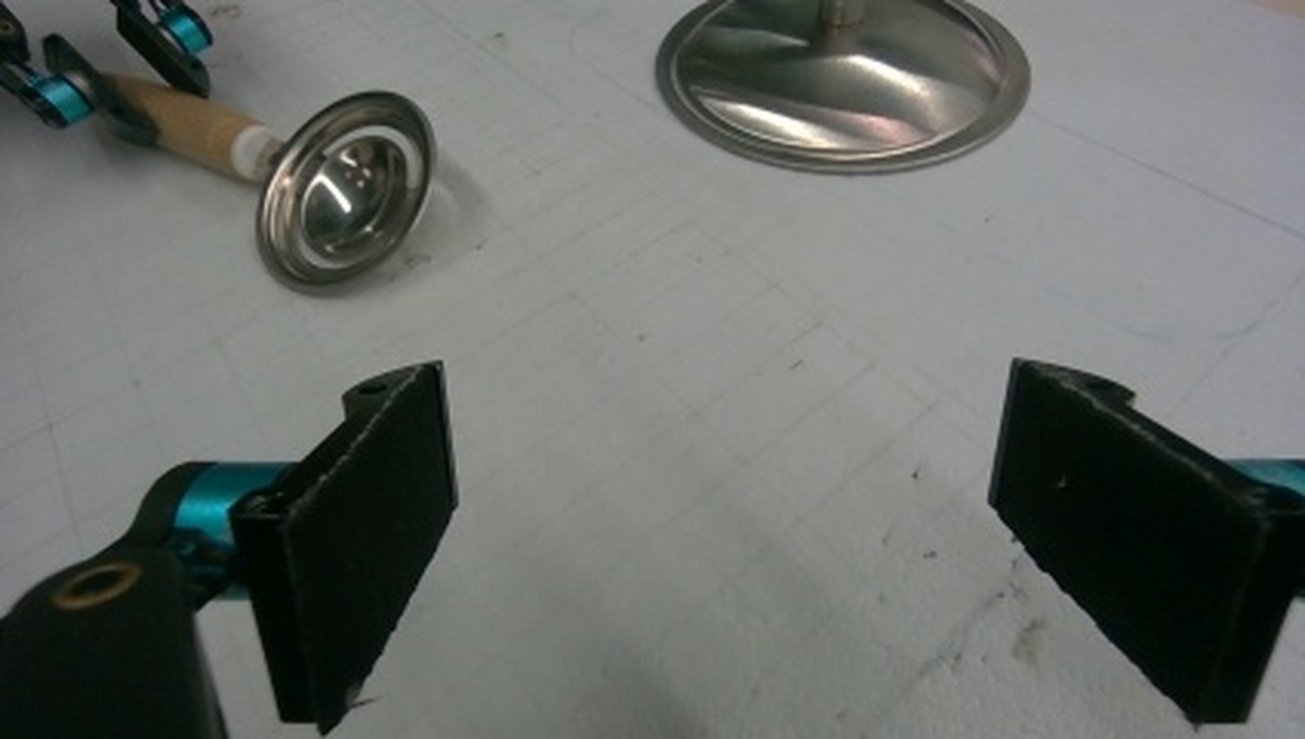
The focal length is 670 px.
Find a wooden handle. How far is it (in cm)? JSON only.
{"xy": [201, 127], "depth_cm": 24.5}
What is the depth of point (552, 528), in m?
0.161
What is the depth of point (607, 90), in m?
0.273
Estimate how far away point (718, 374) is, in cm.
18.4
